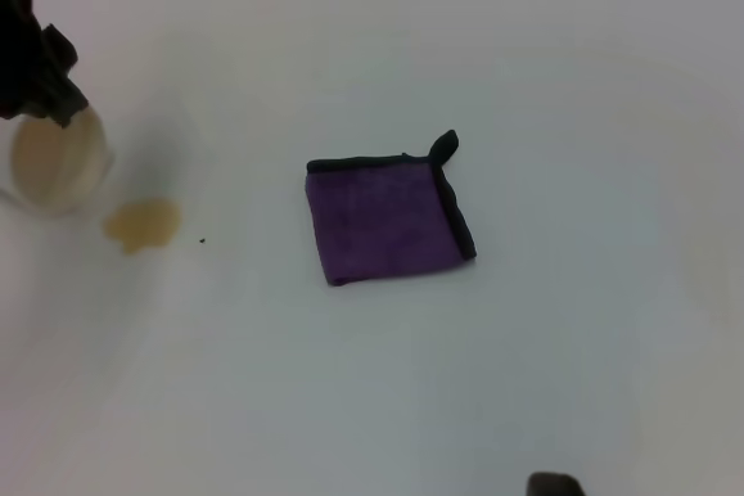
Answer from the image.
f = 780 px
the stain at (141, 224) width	5.4 cm
